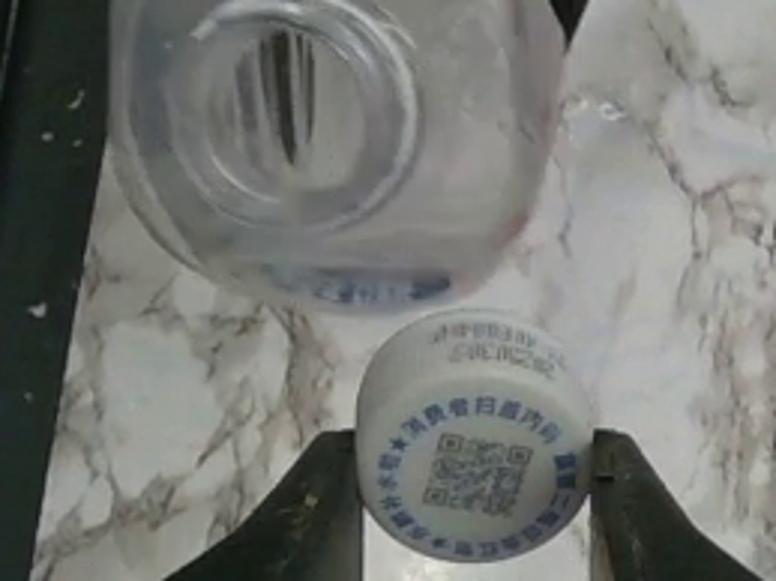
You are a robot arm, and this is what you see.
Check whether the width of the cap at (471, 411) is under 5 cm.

yes

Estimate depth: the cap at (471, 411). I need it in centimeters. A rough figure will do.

about 13 cm

